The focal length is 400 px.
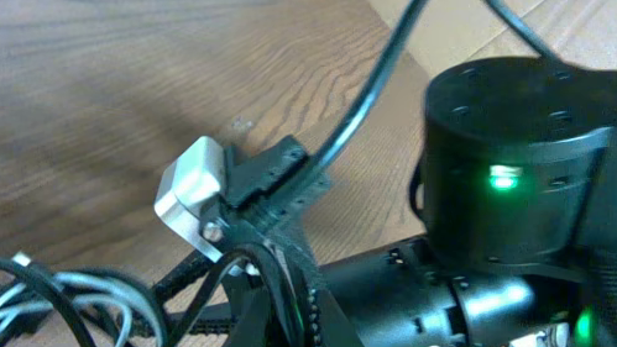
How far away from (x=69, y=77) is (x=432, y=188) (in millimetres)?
361

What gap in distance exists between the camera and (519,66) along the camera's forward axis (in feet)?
0.487

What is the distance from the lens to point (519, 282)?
0.161 meters

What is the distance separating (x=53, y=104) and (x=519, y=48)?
0.706 m

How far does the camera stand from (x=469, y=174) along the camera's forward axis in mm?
126

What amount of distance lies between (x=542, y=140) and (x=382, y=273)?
0.270 ft

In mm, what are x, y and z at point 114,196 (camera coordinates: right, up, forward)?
(-169, -20, 342)

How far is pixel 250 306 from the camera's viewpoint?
81 mm

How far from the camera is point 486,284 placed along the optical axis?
0.159 metres

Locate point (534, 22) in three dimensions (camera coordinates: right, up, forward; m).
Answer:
(0.373, 0.249, 0.670)

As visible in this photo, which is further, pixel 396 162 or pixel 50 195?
pixel 396 162

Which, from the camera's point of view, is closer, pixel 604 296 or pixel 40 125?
pixel 604 296

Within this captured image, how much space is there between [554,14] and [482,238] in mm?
672

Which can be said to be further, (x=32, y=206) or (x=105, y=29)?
(x=105, y=29)

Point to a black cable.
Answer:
(289,306)

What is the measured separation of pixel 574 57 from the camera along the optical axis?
26.06 inches

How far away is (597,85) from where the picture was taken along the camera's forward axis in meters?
0.133

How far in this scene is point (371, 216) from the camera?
0.523 m
